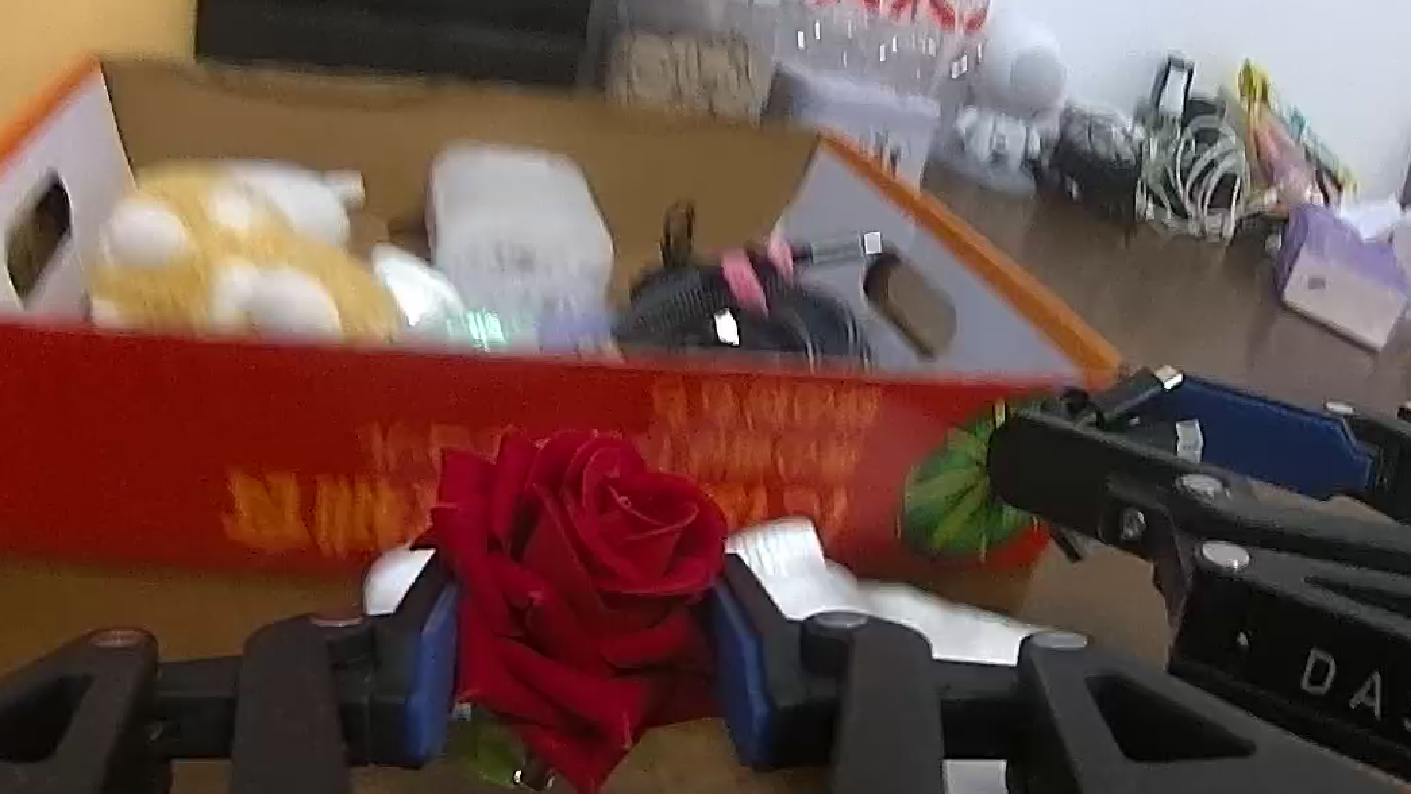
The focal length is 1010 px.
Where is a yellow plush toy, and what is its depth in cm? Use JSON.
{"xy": [211, 245], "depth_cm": 26.5}
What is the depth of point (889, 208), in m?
0.392
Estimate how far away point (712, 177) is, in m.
0.447
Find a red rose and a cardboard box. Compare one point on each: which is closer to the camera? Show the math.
Red rose: at (586, 555), depth: about 13.1 cm
Cardboard box: at (31, 427), depth: about 19.5 cm
Comparison: 13.1 < 19.5
Closer to the camera: red rose
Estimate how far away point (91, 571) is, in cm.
21.8
